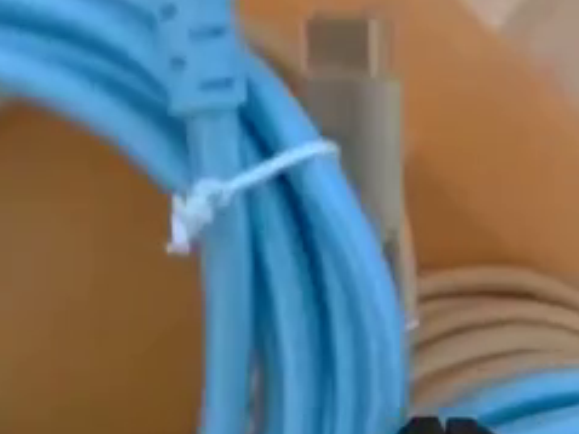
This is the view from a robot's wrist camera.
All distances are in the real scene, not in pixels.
The distance separating the spot at (522, 127) and the spot at (296, 347) is roughly 10.0 centimetres.
The distance separating the spot at (129, 258) and the spot at (129, 355) is roughly 2.1 centimetres.
The distance separating the spot at (337, 44) and the spot at (39, 112) is roughly 6.9 centimetres.
In camera coordinates, the spot at (522, 127) has a depth of 19.1 centimetres.
When the spot at (337, 44) and the spot at (446, 263) are compared by camera distance, the farther is the spot at (446, 263).
